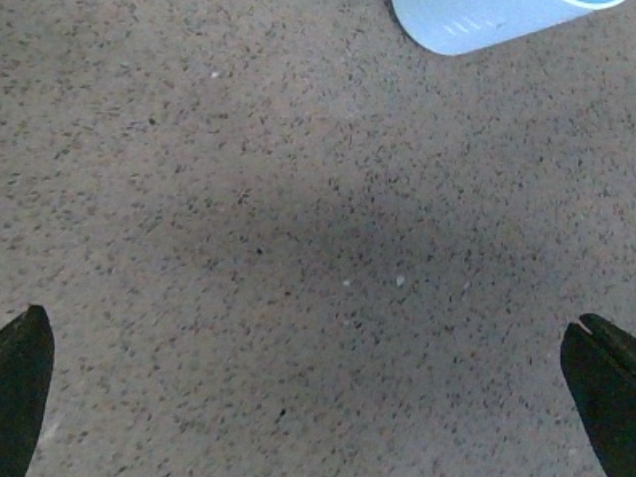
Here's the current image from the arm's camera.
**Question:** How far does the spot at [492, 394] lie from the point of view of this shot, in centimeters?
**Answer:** 30.5 cm, roughly.

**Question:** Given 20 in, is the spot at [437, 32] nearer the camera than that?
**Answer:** yes

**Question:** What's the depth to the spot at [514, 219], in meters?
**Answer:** It's 0.325 m away.

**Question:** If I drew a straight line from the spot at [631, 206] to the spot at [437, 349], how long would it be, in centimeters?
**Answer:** Best guess: 14.7 cm.

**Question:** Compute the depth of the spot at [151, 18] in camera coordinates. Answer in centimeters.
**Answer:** 25.1 cm, roughly.

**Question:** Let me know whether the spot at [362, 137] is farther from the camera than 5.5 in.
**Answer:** yes

